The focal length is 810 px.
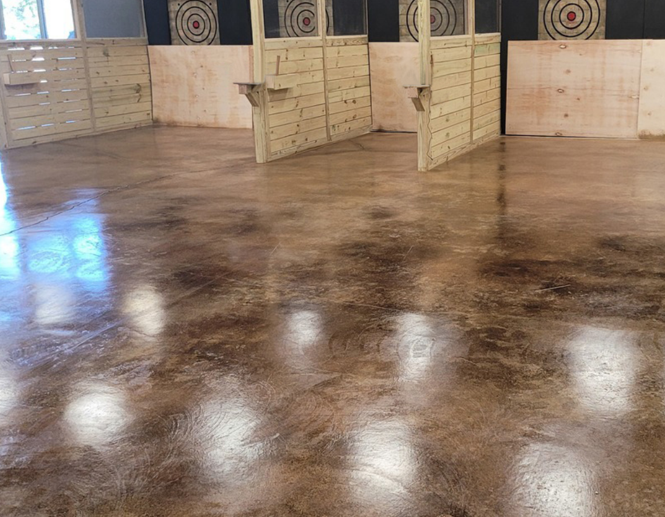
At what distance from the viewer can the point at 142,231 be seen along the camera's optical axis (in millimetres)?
5619

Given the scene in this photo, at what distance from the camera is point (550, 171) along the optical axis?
7.29 metres

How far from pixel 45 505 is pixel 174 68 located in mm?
9955

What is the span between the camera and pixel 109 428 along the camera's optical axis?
286 cm

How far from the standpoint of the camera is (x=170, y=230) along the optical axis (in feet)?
18.5

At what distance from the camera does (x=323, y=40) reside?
368 inches

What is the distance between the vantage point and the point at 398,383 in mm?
3074

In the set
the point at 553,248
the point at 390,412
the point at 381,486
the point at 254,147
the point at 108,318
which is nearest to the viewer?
the point at 381,486

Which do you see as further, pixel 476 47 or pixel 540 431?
pixel 476 47

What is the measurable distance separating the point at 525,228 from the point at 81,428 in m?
3.32

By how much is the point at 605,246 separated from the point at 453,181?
2.33 m

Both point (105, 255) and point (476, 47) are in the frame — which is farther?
point (476, 47)

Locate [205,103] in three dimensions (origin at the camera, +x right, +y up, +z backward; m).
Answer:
(-1.76, 2.18, -11.55)

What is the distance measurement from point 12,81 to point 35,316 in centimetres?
660

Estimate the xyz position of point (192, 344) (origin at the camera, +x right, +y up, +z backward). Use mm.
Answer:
(-601, -371, -3574)

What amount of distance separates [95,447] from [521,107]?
8.01 m

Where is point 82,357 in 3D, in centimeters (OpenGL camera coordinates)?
(-104, -42, -351)

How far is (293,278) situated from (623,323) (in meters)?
1.76

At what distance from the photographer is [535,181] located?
6.81m

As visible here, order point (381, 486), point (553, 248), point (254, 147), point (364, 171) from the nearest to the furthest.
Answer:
point (381, 486), point (553, 248), point (364, 171), point (254, 147)

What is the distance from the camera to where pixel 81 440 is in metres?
2.80

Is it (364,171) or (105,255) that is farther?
(364,171)

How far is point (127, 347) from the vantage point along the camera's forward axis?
3.58 metres
